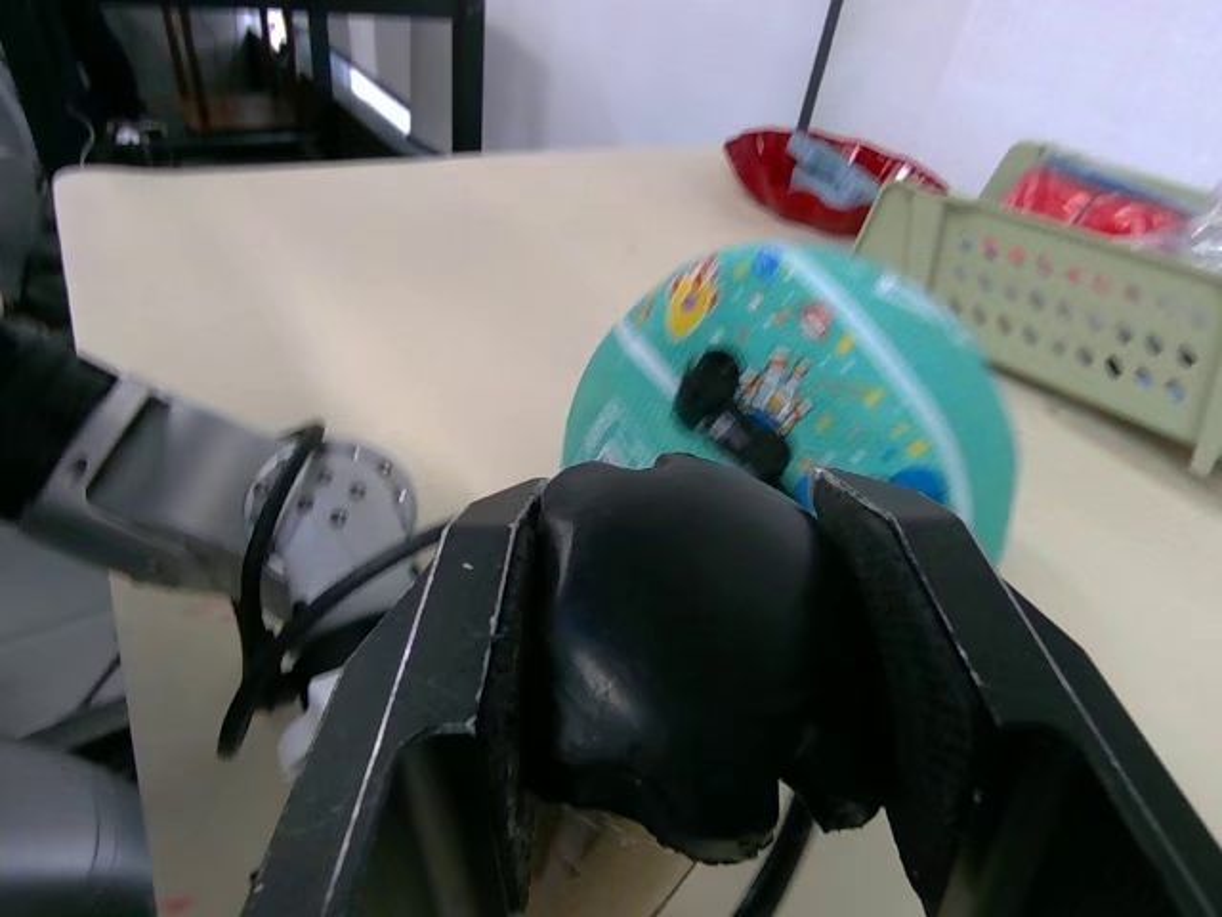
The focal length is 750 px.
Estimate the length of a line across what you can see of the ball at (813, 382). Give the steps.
Real size: about 14.6 cm
Edge pixels: (608, 336), (1011, 428)
Apparent size = sqrt((1011 - 608)^2 + (428 - 336)^2) = 413 px
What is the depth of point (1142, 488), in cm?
45.2
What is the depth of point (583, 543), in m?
0.07
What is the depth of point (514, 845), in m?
0.06
